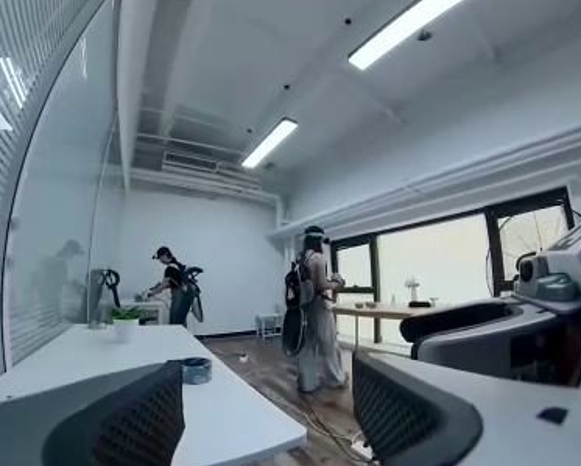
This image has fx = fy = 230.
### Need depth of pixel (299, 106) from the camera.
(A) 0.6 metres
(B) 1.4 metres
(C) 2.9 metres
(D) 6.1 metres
C

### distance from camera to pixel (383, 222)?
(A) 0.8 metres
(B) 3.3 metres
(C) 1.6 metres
B

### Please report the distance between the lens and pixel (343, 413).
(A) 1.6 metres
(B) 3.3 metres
A

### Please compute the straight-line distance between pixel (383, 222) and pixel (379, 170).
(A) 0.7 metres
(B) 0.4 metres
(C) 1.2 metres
A

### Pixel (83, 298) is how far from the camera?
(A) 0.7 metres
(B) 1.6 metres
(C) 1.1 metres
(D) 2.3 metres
C

